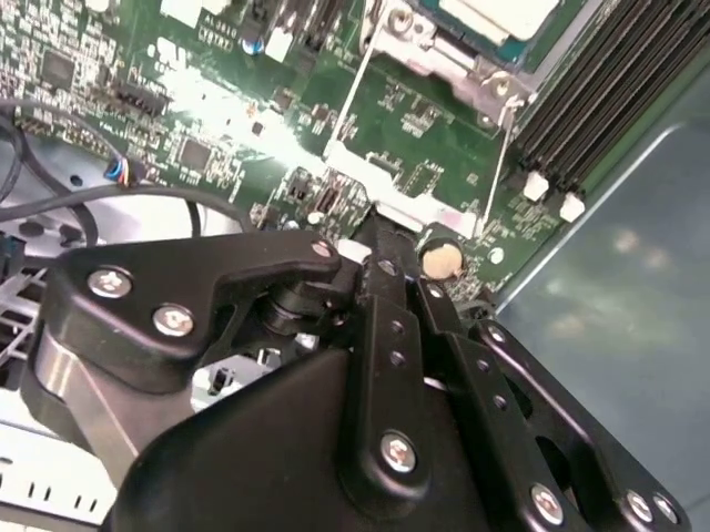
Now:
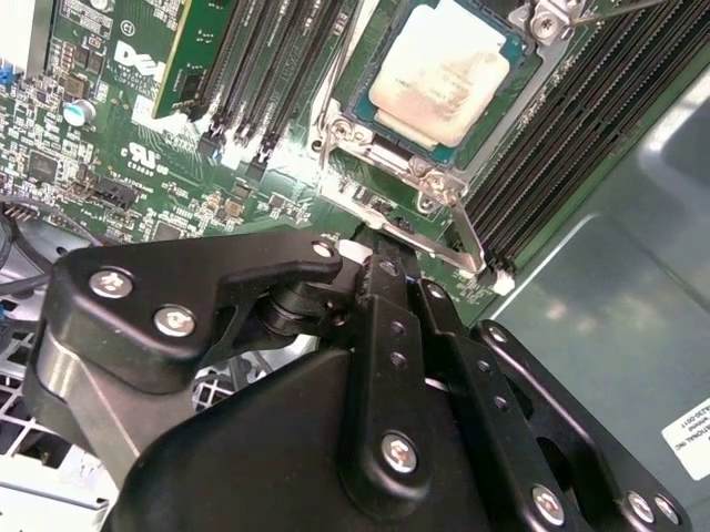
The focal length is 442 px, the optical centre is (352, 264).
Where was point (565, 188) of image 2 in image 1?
[644, 97]
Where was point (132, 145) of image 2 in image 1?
[160, 42]
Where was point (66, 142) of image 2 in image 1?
[85, 37]
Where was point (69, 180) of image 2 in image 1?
[87, 85]
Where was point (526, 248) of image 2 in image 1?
[594, 171]
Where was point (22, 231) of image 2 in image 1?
[33, 151]
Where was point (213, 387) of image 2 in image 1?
hidden
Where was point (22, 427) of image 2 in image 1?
hidden
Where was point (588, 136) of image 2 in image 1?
[678, 30]
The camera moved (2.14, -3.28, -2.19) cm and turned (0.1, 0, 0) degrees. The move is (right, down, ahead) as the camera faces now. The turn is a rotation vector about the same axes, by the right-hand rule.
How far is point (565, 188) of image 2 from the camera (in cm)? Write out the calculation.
Same point in image 1: (644, 97)
Lens distortion: small
Without the rotation = (644, 97) rotated by (-0.1, 0, 0) degrees = (644, 98)
Shift in y = 98 - 188 = -90 px
Pixels from centre = 98 - 264 = -166 px
Depth = (focal length * move down - pixels from centre * move ahead) / shift = (442 * (-3.28) - (-166) * (-2.19)) / (-90) = (-1449.76 - 363.54) / (-90) = -1813.3 / (-90) = 20.1 cm
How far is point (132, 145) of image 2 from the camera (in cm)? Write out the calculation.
Same point in image 1: (160, 42)
Lens distortion: small
Without the rotation = (160, 42) rotated by (-0.1, 0, 0) degrees = (160, 43)
Shift in y = 43 - 145 = -102 px
Pixels from centre = 43 - 264 = -221 px
Depth = (focal length * move down - pixels from centre * move ahead) / shift = (442 * (-3.28) - (-221) * (-2.19)) / (-102) = (-1449.76 - 483.99) / (-102) = -1933.75 / (-102) = 19.0 cm
